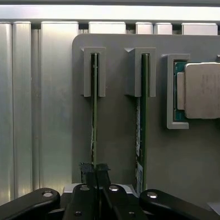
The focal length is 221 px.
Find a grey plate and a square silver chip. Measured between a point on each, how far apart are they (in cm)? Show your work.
Grey plate: at (117, 130), depth ≈ 17.8 cm
Square silver chip: at (208, 90), depth ≈ 16.7 cm
Difference across the image ≈ 7.5 cm
Depth difference = 17.8 - 16.7 = 1.1 cm
Distance = √(difference across the image² + depth difference²) = √(7.5² + 1.1²) = 7.6 cm
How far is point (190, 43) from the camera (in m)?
0.181
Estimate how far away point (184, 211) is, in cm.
8.1
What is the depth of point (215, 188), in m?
0.184
